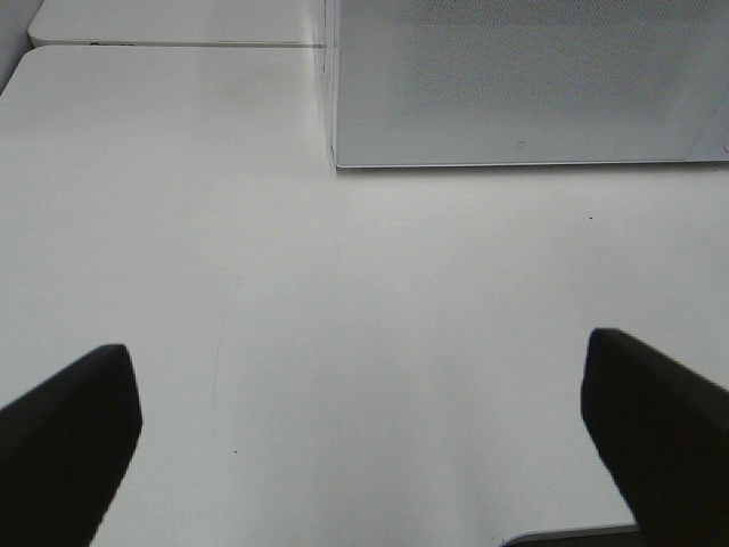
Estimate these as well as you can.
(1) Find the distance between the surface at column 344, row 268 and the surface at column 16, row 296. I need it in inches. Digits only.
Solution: 10.0
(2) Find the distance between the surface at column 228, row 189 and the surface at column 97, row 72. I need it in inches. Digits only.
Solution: 9.9
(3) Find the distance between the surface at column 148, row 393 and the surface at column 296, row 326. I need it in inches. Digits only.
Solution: 4.4
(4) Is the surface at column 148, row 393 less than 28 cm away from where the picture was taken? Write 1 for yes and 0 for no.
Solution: 0
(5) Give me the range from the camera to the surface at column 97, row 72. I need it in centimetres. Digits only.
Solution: 63.8
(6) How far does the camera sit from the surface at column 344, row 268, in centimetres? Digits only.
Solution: 47.0
